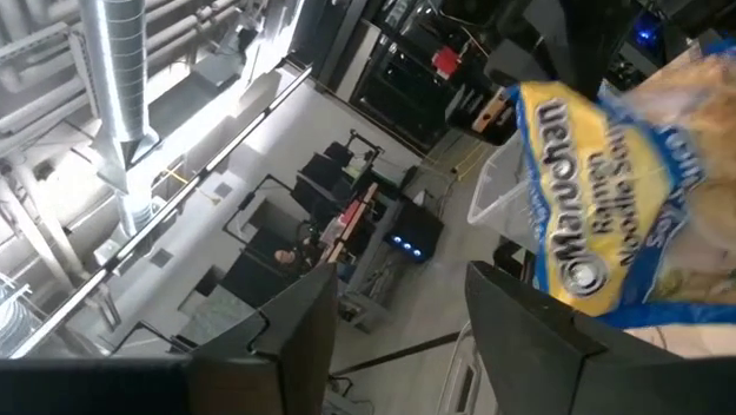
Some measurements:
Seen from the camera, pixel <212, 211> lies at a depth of 442.8 centimetres.
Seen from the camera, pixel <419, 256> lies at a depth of 383.1 centimetres.
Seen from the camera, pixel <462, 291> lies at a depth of 279.7 centimetres.
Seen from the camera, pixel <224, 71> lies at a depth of 373.7 centimetres.
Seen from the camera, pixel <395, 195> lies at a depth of 438.5 centimetres.
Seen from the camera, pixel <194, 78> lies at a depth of 364.5 centimetres.
